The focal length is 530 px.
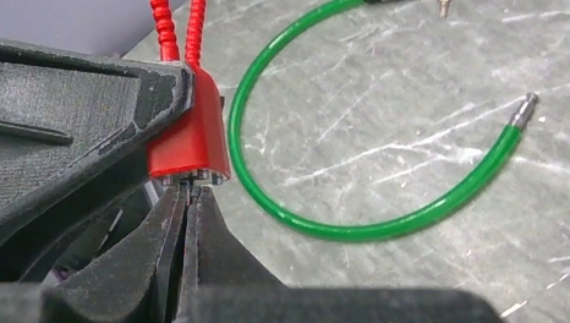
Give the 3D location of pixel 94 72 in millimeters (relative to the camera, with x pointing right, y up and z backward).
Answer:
(-53, 24, -140)

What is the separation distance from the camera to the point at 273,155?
543 millimetres

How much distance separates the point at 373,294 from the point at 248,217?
49.8cm

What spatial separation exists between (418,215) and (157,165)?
0.349 metres

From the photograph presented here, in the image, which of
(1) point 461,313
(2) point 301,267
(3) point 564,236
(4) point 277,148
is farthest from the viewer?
(4) point 277,148

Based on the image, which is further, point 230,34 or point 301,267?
point 230,34

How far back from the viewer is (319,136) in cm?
53.0

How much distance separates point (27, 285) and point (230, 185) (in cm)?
51.9

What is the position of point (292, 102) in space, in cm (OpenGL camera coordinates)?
(0.7, 6.2, -55.7)

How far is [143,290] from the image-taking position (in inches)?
2.94

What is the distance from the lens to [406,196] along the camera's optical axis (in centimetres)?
47.6

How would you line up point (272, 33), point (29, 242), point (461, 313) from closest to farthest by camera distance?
point (461, 313) → point (29, 242) → point (272, 33)

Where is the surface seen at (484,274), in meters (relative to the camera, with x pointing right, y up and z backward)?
(0.149, -0.085, -0.431)

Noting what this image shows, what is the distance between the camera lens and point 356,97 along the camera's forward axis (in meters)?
0.530

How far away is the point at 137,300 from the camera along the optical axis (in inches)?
2.70

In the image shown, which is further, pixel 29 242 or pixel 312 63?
pixel 312 63

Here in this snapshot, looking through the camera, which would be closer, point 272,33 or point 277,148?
point 277,148

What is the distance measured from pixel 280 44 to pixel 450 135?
0.209 m

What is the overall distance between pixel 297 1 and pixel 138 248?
1.796 feet

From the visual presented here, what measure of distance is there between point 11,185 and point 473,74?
434 mm

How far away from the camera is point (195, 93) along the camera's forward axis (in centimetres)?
13.9

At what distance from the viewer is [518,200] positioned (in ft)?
1.448

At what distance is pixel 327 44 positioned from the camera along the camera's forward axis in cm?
56.5
